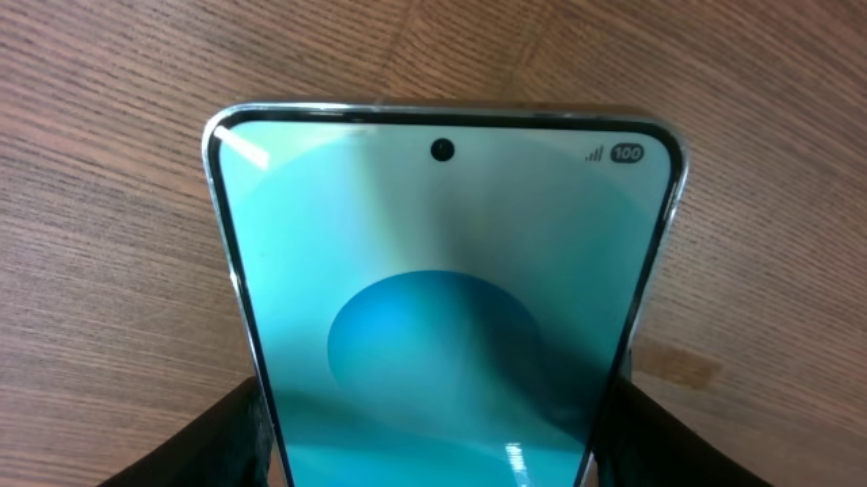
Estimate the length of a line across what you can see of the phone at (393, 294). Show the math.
Real size ≈ 6.5 cm
Edge pixels: (237, 294), (642, 294)
Size in pixels = 642 - 237 = 405 px
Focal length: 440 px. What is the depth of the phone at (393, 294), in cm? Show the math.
Depth = focal length * real size / size in pixels = 440 * 6.5 / 405 = 7.1 cm
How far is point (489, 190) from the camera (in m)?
0.06
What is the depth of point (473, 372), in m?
0.08
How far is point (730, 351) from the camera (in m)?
0.20
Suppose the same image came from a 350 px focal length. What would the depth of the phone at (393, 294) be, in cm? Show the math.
Depth = focal length * real size / size in pixels = 350 * 6.5 / 405 = 5.6 cm
